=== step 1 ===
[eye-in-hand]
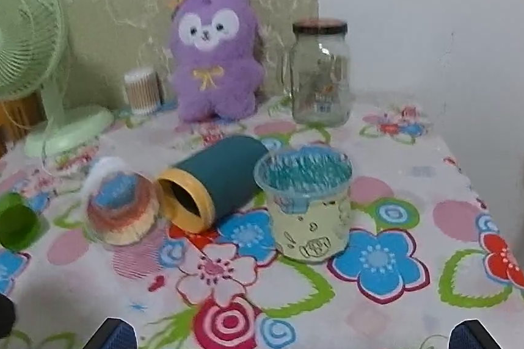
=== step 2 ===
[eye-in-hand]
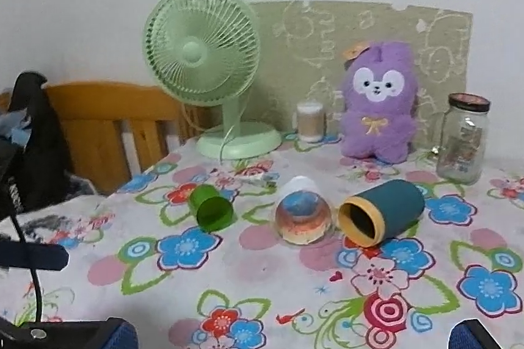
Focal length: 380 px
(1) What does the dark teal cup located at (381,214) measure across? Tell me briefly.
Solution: Roughly 2.7 in.
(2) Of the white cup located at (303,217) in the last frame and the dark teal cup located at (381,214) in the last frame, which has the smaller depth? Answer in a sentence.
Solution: The dark teal cup is the nearer one.
